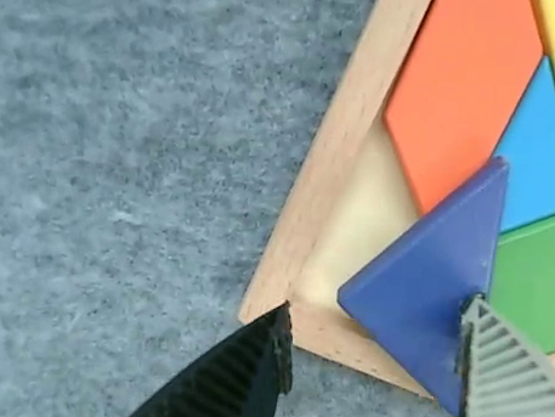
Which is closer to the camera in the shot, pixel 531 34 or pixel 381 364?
pixel 531 34

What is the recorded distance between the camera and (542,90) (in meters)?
0.116

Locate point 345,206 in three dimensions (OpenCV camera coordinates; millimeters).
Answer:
(16, -1, 132)

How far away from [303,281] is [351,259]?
0.013m

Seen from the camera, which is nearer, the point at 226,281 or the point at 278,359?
the point at 278,359

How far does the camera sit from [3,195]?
138 millimetres

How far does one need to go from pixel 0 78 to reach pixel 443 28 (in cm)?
9.8

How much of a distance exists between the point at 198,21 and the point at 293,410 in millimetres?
103

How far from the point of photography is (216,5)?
0.124 metres

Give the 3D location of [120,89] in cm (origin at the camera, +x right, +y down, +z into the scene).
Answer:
(-3.5, -2.7, 13.0)

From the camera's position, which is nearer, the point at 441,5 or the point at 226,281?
the point at 441,5

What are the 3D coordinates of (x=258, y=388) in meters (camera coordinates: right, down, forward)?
(-0.004, 0.035, 0.106)

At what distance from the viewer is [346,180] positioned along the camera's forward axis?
0.130 meters

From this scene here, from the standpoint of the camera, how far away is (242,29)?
0.412ft

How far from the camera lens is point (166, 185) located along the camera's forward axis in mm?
136

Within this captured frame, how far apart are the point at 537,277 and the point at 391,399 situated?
53mm

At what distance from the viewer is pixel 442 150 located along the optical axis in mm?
121

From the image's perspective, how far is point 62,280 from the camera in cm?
14.3

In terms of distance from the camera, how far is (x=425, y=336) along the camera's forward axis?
4.87 inches
